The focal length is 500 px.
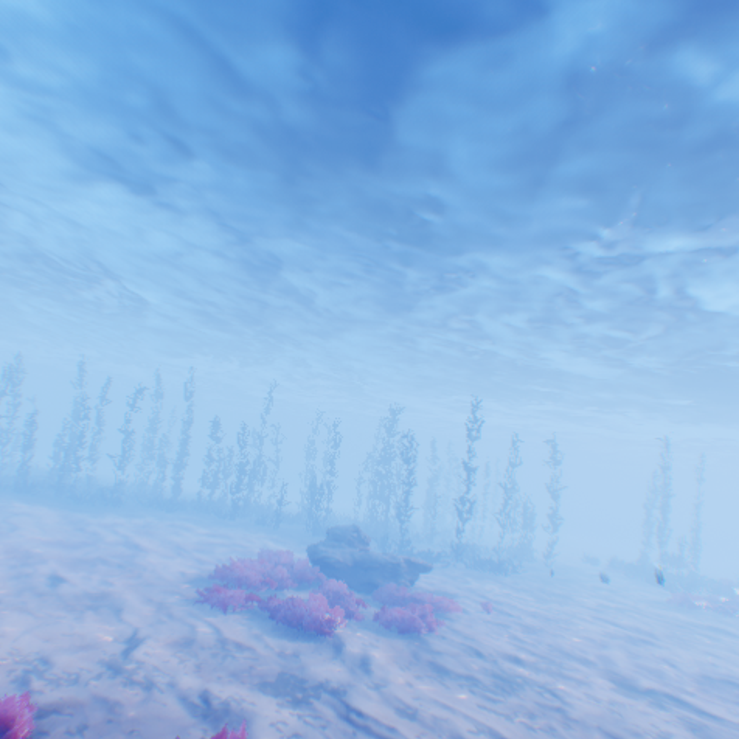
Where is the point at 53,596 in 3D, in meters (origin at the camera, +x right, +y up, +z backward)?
(-6.82, -4.90, -9.64)

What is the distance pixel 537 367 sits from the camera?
3551 cm

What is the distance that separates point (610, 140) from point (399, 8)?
633 cm

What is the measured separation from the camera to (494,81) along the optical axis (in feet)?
40.0

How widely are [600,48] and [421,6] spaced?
3.70 m

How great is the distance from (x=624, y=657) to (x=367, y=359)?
2897 cm

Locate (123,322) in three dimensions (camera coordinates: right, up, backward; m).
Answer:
(-19.60, 3.65, -38.15)

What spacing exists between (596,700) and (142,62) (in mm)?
17349

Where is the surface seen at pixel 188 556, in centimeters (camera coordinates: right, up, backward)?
(-615, -635, -1573)

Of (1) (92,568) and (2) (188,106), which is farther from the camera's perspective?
(2) (188,106)

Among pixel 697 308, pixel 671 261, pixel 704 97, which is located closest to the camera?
pixel 704 97

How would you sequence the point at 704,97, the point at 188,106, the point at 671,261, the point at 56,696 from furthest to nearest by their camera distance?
the point at 671,261 → the point at 188,106 → the point at 704,97 → the point at 56,696

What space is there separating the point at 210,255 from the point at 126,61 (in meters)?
11.3

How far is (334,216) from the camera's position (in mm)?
18716

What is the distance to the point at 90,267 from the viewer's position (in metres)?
27.0

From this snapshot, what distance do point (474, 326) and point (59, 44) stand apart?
2199 centimetres

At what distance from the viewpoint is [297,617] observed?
10598 millimetres

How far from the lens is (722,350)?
27643 millimetres

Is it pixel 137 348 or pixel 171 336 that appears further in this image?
pixel 137 348

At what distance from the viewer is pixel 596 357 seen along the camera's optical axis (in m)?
31.7

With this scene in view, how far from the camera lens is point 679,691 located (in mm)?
10871

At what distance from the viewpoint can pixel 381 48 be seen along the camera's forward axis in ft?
38.0

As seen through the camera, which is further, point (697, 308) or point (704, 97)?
point (697, 308)
